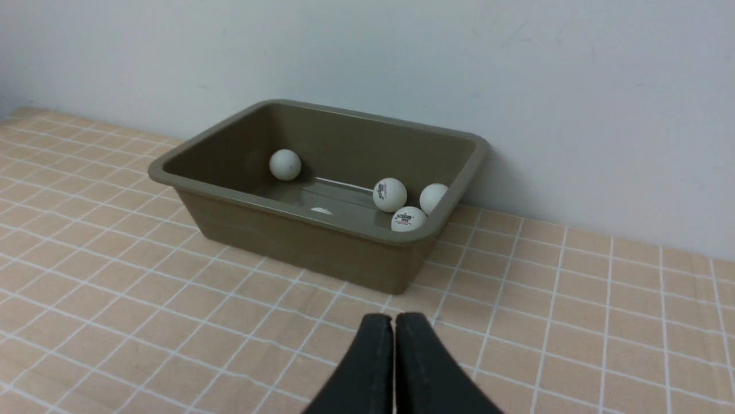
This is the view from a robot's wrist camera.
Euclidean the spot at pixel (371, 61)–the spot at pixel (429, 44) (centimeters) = 7.5
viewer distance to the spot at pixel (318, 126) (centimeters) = 65.0
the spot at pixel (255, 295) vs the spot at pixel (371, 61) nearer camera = spot at pixel (255, 295)
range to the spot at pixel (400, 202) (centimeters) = 60.9
